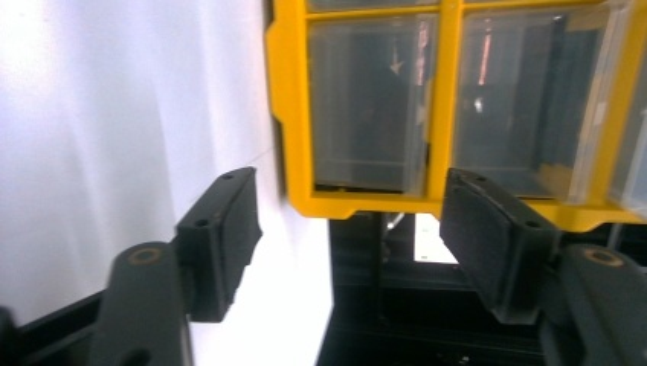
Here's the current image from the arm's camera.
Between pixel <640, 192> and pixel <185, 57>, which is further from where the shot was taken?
Pixel <640, 192>
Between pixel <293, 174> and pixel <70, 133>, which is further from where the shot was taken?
Pixel <293, 174>
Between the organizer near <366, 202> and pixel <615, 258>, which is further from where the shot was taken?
The organizer near <366, 202>
